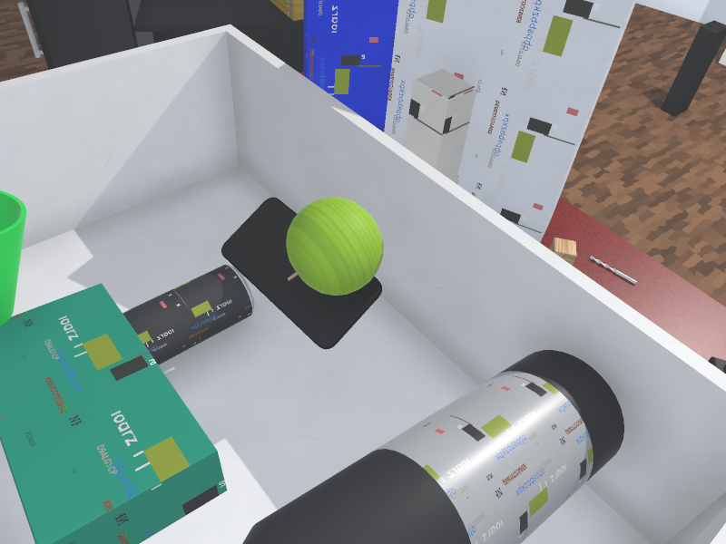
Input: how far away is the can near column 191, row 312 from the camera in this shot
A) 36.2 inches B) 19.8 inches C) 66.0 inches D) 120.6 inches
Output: B
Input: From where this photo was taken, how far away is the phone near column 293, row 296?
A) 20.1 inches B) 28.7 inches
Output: A
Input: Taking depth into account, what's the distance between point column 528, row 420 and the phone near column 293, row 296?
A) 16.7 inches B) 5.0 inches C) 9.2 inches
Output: C
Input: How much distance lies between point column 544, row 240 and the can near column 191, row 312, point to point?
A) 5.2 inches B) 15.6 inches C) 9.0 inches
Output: B
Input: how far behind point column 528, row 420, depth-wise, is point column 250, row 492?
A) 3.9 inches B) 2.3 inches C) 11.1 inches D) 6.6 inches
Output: A
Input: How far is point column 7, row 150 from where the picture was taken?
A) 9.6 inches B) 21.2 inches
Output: B
